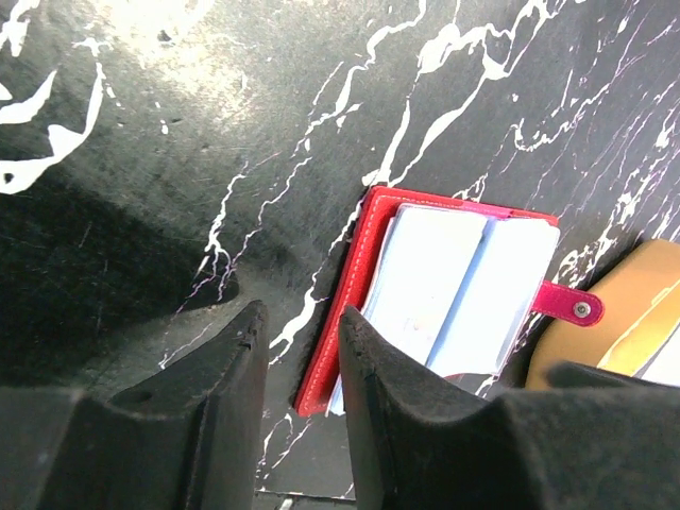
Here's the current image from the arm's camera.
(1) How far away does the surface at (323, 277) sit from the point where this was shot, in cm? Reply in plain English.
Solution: Measured from the camera, the surface at (323, 277) is 17.4 cm away.
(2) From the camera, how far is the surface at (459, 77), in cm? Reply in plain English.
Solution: The camera is separated from the surface at (459, 77) by 17.3 cm.
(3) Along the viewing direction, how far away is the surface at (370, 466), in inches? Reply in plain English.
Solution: The surface at (370, 466) has a depth from the camera of 3.1 in.
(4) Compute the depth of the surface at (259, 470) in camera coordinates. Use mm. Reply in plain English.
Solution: The surface at (259, 470) has a depth from the camera of 202 mm.
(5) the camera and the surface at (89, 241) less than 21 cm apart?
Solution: Yes.
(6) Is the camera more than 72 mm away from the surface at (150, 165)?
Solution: Yes.
